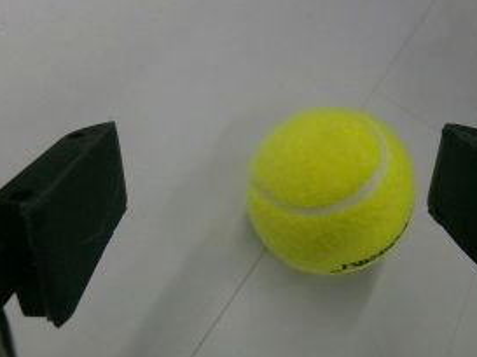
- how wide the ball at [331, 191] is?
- That'd be about 6 centimeters.
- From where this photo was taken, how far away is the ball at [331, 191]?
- About 12 centimeters.
